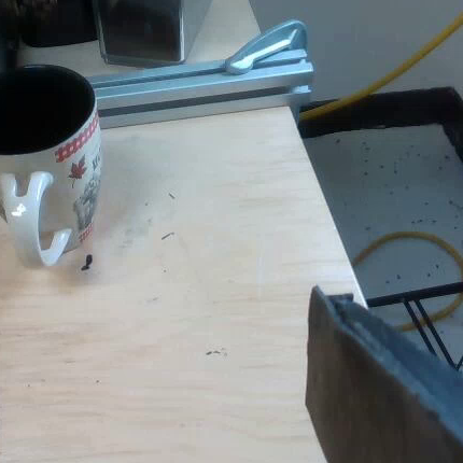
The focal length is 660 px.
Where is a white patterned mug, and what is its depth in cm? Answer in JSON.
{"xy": [32, 155], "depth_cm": 34.9}
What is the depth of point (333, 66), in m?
1.327
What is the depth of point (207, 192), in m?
0.462
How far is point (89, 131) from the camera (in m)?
0.369
